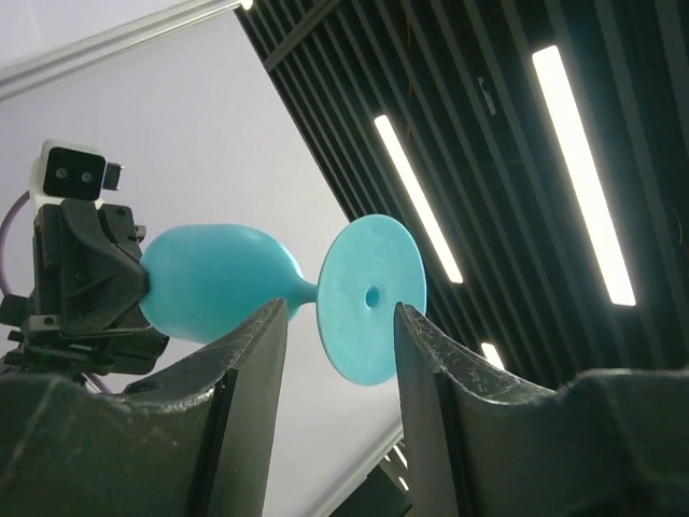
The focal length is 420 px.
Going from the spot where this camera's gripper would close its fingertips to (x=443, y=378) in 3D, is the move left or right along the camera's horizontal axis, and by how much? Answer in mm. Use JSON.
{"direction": "right", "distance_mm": 21}

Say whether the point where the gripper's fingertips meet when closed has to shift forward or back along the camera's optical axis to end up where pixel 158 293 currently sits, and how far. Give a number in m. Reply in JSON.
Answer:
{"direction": "forward", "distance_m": 0.103}

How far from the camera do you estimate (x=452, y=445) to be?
0.066 m

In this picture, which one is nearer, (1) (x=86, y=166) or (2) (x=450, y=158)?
(1) (x=86, y=166)

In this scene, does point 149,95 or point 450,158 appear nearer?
point 149,95

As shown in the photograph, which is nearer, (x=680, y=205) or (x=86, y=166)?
(x=86, y=166)

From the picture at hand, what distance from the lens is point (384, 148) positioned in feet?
8.840

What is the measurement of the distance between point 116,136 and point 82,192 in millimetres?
464

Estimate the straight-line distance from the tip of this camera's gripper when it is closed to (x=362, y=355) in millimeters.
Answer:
33

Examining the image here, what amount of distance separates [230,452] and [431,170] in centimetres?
256.2

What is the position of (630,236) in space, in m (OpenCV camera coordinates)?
(1.258, -0.106, 1.835)

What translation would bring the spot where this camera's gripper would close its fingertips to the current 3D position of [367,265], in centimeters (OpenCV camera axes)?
(1.2, -1.5, 2.9)

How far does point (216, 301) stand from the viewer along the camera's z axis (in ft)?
0.761

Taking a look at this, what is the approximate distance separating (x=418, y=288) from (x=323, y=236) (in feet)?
2.463

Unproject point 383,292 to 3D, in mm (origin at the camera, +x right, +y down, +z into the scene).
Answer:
(17, 14, 185)

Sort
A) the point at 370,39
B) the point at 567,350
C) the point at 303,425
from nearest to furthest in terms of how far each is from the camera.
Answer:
the point at 303,425 → the point at 370,39 → the point at 567,350

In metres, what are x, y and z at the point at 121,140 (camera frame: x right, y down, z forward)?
(-0.397, -0.213, 0.743)

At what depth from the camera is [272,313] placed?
0.413ft

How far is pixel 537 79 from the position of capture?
1.647m

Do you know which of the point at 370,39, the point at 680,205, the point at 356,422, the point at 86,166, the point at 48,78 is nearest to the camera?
the point at 86,166

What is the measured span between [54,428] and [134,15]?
864mm

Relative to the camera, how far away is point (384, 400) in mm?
1052

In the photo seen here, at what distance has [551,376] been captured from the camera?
2.885 metres

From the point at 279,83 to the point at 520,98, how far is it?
178.6cm

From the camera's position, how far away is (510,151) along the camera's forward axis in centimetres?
209.5

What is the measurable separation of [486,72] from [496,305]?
5.068 feet

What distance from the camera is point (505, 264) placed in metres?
2.599
